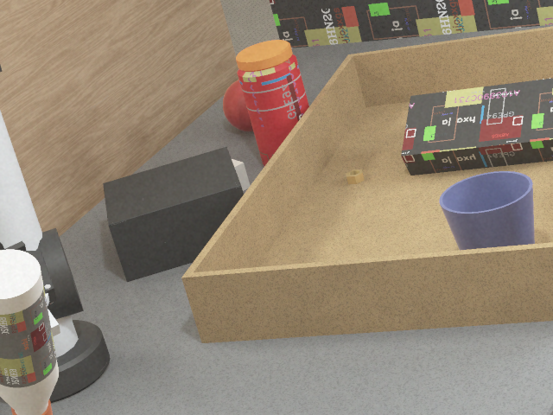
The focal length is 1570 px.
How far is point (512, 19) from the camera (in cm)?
223.7
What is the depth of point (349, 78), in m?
2.009
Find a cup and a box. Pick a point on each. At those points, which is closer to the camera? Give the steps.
Cup: at (492, 222), depth ≈ 146.8 cm
Box: at (170, 211), depth ≈ 172.5 cm
Comparison: 146.8 < 172.5
Closer: cup
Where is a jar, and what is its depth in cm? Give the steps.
Location: (271, 92)
Opposite edges: (247, 108), (304, 92)
Size in the image = √((304 - 247)² + (108 - 92)²) = 59 px
Physical size ≈ 7.2 cm
Depth = focal length · physical size / size in the image = 1570 · 7.2 / 59 = 191.6 cm
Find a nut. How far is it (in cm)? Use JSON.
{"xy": [354, 176], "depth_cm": 182.4}
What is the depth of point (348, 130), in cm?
198.8
